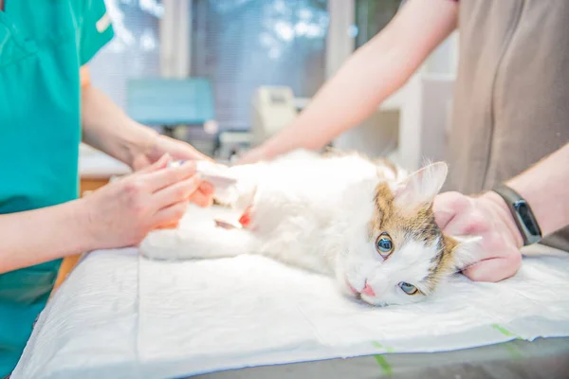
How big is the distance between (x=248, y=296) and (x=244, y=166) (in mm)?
337

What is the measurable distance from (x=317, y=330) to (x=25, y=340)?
1.45ft

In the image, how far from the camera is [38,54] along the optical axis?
0.67 metres

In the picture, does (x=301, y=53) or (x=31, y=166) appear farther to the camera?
(x=301, y=53)

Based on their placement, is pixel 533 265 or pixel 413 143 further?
pixel 413 143

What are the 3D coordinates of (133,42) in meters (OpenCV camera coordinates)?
(-0.73, -0.71, 2.17)

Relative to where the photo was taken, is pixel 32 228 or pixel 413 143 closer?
pixel 32 228

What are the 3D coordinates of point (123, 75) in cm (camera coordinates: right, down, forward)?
(-75, -54, 210)

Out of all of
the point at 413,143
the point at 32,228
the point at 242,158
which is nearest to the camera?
the point at 32,228

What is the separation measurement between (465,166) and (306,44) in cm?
175

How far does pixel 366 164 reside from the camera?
74 centimetres

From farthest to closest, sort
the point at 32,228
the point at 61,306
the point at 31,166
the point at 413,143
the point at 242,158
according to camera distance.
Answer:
the point at 413,143 > the point at 242,158 > the point at 31,166 > the point at 32,228 > the point at 61,306

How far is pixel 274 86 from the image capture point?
236 cm

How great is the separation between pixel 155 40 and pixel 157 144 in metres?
1.63

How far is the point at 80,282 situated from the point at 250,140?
1.64m

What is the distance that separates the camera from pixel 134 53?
2195 mm

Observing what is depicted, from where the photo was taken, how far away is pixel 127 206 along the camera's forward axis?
0.61 m

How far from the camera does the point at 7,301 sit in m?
0.65

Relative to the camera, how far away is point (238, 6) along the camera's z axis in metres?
2.33

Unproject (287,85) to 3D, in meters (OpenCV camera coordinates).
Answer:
(0.02, -0.57, 2.45)

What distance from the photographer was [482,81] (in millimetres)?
832

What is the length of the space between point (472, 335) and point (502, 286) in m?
0.17

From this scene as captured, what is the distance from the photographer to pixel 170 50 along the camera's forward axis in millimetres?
2316
